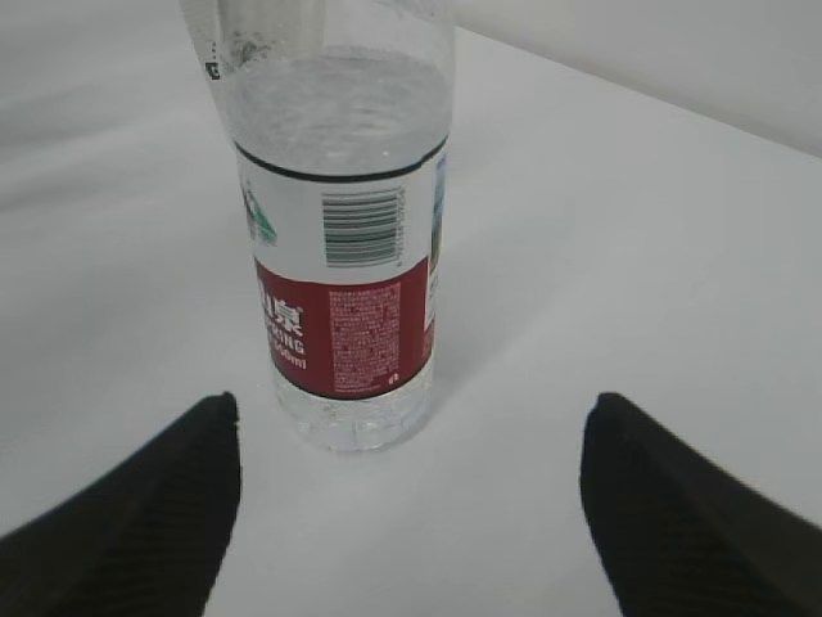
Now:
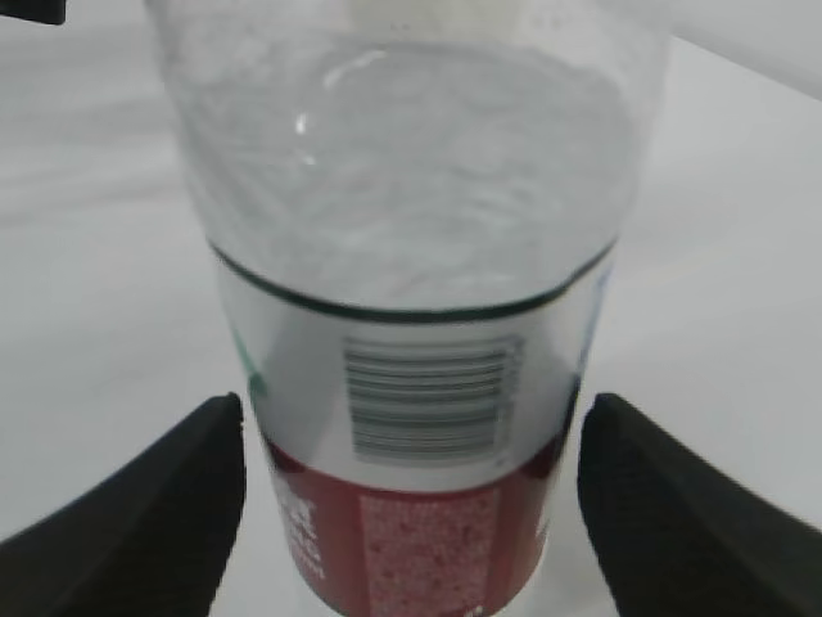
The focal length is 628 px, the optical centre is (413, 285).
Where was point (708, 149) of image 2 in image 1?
[473, 107]
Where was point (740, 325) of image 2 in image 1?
[511, 220]
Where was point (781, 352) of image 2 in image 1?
[537, 231]
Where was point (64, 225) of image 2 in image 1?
out of view
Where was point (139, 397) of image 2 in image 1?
[93, 346]
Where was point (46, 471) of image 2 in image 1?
[39, 408]
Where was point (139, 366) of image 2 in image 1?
[82, 327]
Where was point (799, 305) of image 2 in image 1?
[544, 201]
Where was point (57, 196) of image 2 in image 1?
out of view
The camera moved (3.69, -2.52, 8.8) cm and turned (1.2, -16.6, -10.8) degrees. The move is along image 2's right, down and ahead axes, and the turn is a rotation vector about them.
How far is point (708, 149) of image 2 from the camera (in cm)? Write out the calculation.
Match in image 1: (473, 107)
Lens distortion: small
Corrected for the turn = (473, 107) rotated by (-1.2, 16.6, 10.8) degrees = (700, 141)
Disparity in x = 700 - 708 = -8 px, too small to triangulate
Depth ≈ 35.6 cm
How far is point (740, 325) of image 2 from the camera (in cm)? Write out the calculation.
Match in image 1: (511, 220)
Lens distortion: small
Corrected for the turn = (511, 220) rotated by (-1.2, 16.6, 10.8) degrees = (721, 267)
Disparity in y = 267 - 325 = -58 px
Pixels from centre = 267 - 285 = -18 px
Depth = (focal length × move down - pixels from centre × move ahead) / disparity = (628 × (-2.52) - (-18) × 8.8) / (-58) = (-1582.56 - (-158.4)) / (-58) = -1424.16 / (-58) = 24.6 cm
